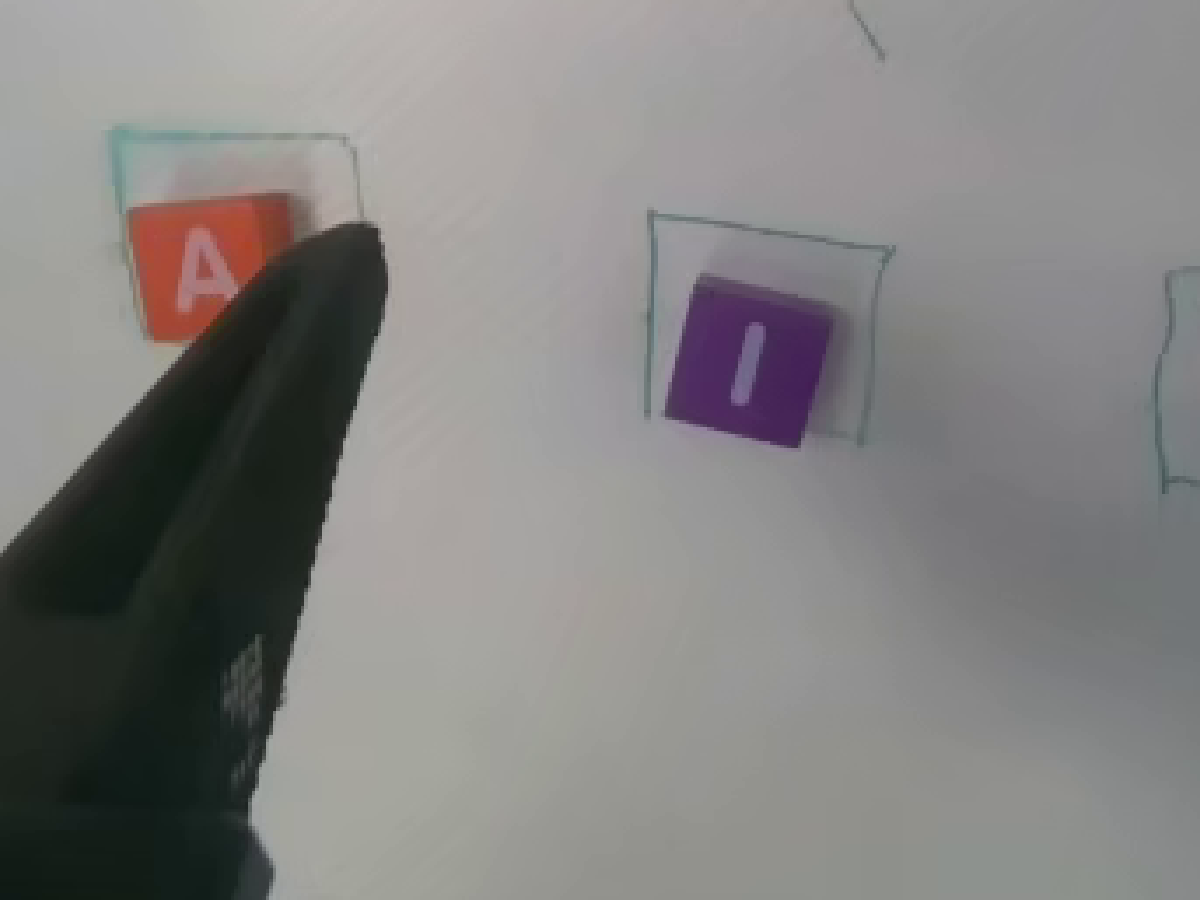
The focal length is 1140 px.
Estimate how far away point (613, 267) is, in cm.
24.9
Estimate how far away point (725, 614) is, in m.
0.264
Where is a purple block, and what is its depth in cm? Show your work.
Location: (757, 330)
Edges: (732, 434), (767, 291)
Size in pixels = sqrt((767 - 732)^2 + (434 - 291)^2) = 147 px
True size: about 3.1 cm
Distance = focal length * true size / size in pixels = 1140 * 3.1 / 147 = 24.0 cm
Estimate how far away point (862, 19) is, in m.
0.235
